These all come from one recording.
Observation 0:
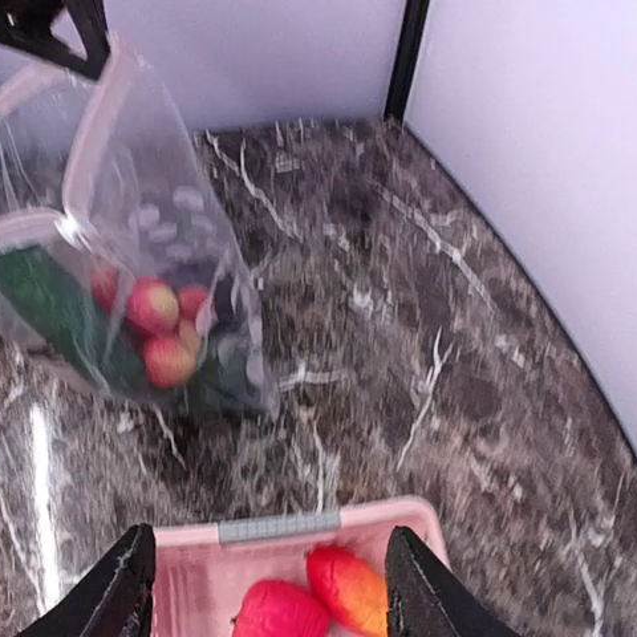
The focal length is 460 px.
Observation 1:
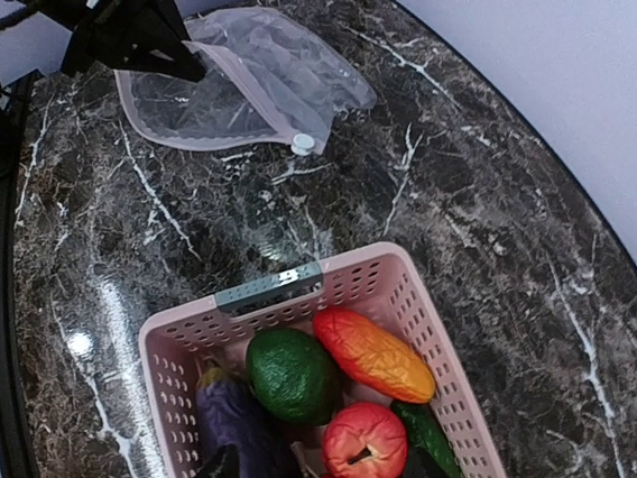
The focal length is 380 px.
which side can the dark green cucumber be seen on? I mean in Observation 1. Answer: Right.
